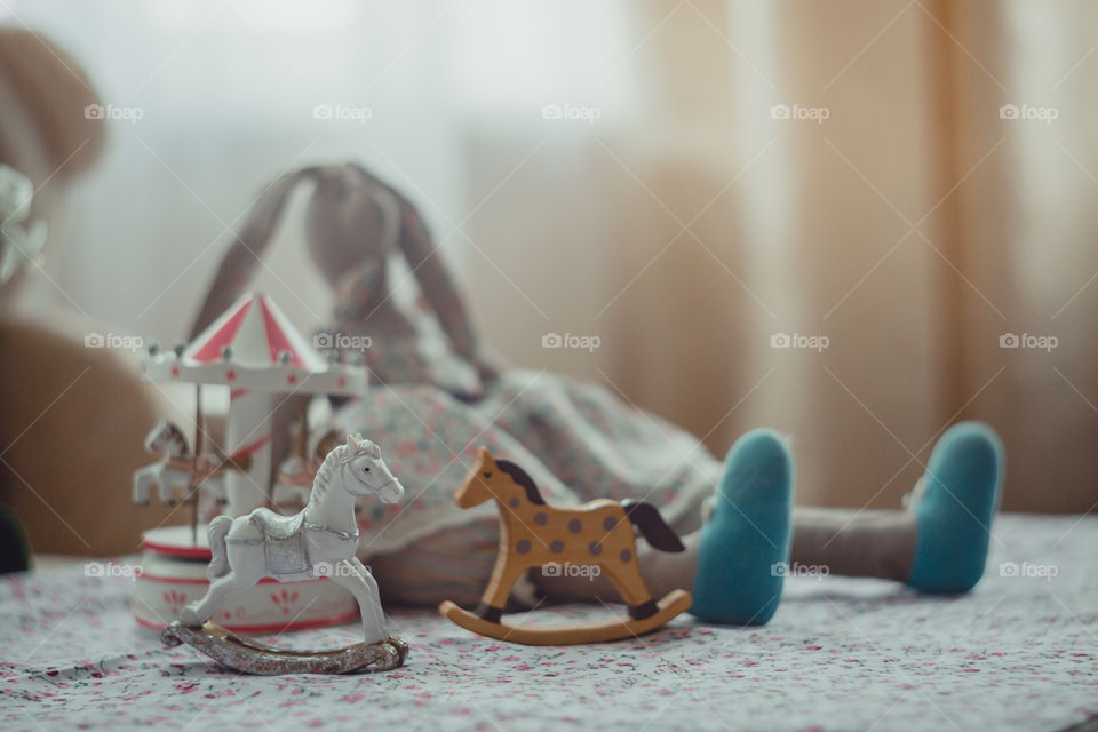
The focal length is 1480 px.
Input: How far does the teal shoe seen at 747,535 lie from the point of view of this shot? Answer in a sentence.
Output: The teal shoe seen at 747,535 sits 59.8 centimetres from the camera.
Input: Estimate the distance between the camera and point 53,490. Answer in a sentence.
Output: Looking through the camera, point 53,490 is about 87.6 centimetres away.
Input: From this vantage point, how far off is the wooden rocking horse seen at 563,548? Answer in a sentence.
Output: The image puts the wooden rocking horse seen at 563,548 at a depth of 58.3 centimetres.
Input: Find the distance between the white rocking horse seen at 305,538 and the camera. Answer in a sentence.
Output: The white rocking horse seen at 305,538 is at a depth of 53.9 centimetres.
